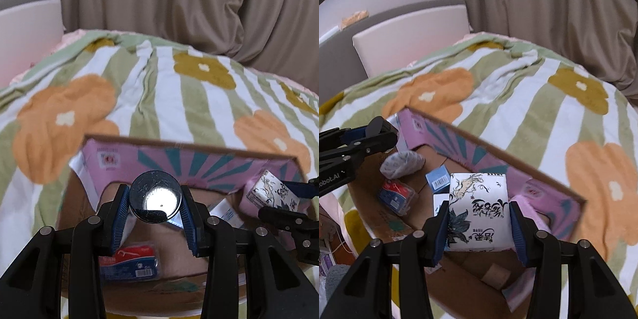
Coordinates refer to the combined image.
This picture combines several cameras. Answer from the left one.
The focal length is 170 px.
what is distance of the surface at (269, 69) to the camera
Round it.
0.80 m
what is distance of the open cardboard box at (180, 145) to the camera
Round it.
0.18 m
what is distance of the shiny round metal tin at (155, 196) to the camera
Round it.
0.10 m
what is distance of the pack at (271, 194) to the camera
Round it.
0.14 m
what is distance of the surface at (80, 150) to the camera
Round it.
0.16 m
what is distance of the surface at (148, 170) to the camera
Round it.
0.21 m
